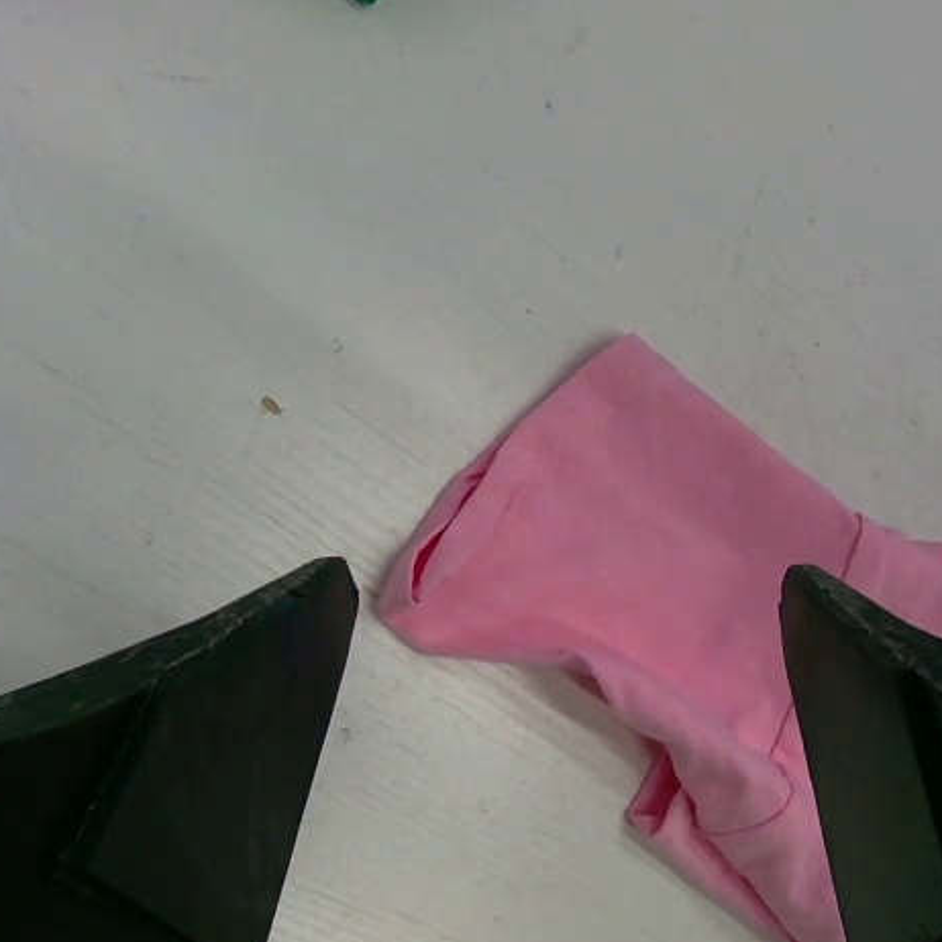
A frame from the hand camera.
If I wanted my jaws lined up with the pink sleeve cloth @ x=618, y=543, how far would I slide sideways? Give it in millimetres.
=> 15 mm to the right
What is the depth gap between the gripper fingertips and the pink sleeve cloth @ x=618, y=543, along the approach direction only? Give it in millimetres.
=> 98 mm
